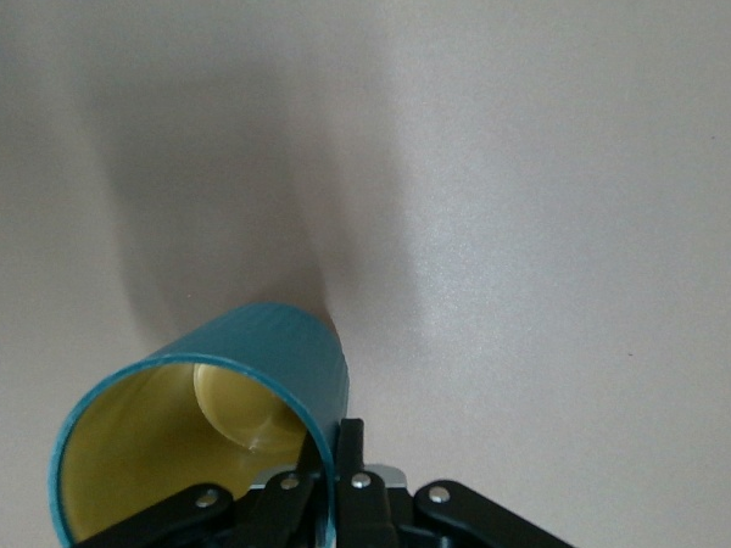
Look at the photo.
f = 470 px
Comparing how far the surface at [721, 279] and the cup located at [261, 363] are from the camera, the nearer is the cup located at [261, 363].
The 3D distance between the surface at [721, 279] and the cup located at [261, 363] comes to 220mm.
The distance from the surface at [523, 356] to the surface at [33, 318] is 238mm.
In this image, the depth of the surface at [33, 318] is roughly 226mm.
From the camera, the surface at [668, 531] is more distant than the surface at [587, 16] by 49mm.
